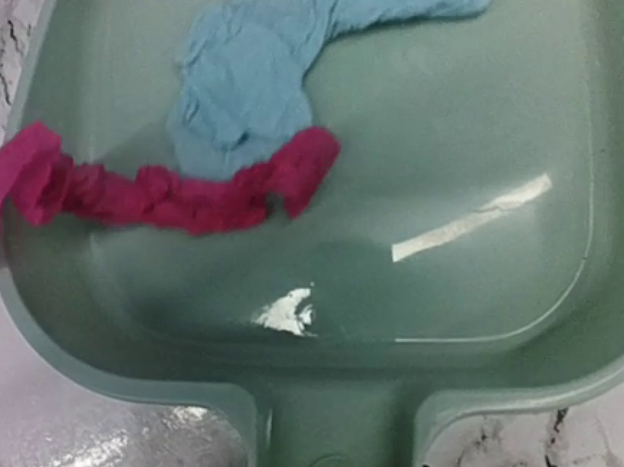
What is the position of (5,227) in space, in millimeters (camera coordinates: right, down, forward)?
(-60, -2, 84)

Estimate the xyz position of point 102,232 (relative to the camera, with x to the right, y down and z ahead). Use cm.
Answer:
(-4.9, -0.1, 11.1)

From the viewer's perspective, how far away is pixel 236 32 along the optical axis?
111 millimetres

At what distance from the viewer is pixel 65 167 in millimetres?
89

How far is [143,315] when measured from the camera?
10.9 centimetres

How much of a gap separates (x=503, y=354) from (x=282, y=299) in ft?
0.165

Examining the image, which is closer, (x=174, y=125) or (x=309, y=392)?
(x=309, y=392)

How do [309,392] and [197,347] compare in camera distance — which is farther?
[197,347]

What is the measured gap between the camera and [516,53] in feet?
0.362

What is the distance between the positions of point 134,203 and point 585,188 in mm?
104

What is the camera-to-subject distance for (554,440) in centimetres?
9.9

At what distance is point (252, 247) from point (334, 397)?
4.0cm

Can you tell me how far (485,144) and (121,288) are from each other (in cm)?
9.0

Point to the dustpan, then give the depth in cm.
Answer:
(505, 125), 10.9 cm

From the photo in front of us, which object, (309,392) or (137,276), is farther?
(137,276)

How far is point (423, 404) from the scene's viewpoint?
0.243 ft

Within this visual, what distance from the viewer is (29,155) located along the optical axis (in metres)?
0.080

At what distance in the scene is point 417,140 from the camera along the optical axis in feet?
0.359
